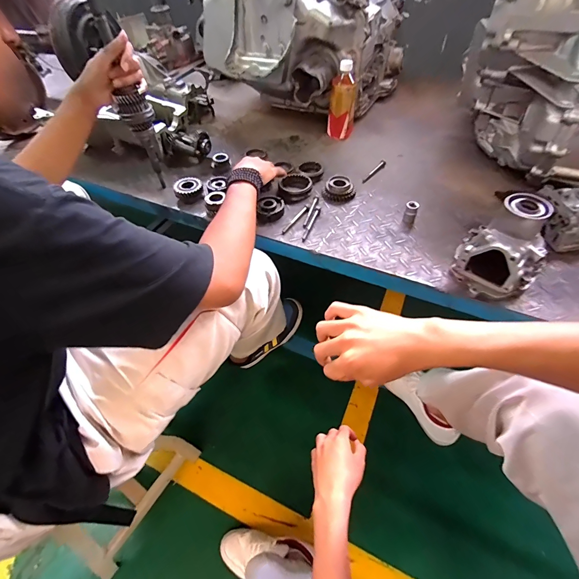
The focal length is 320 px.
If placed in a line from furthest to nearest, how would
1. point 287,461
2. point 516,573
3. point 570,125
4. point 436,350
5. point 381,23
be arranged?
point 287,461, point 381,23, point 516,573, point 570,125, point 436,350

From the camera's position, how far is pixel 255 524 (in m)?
0.92

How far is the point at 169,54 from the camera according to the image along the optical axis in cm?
130.8

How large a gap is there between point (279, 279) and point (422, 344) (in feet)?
1.04

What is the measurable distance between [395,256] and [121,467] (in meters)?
0.62

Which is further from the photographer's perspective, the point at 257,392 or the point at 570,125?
the point at 257,392

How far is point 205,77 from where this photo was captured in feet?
3.72

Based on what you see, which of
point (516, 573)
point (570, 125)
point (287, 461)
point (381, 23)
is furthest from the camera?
point (287, 461)

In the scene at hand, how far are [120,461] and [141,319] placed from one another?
10.98 inches

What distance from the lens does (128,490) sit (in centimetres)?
88.7

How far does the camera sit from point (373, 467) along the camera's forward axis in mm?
983

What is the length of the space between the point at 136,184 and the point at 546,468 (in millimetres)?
955

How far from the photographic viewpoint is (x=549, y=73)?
585 mm

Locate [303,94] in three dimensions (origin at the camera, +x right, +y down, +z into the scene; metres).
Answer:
(0.040, -0.541, 0.888)

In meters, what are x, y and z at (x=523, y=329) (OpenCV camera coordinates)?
(0.254, 0.043, 0.348)

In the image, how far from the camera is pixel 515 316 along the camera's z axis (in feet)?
1.76

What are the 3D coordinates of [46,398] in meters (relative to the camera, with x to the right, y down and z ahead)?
(-0.366, 0.164, 0.483)

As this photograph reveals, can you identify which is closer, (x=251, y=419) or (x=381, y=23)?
(x=381, y=23)

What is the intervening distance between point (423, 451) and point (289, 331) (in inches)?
21.53

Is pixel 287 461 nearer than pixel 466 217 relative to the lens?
No

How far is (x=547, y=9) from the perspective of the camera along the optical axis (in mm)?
581

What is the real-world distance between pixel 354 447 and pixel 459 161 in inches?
30.19

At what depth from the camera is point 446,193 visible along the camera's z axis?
77.0 cm
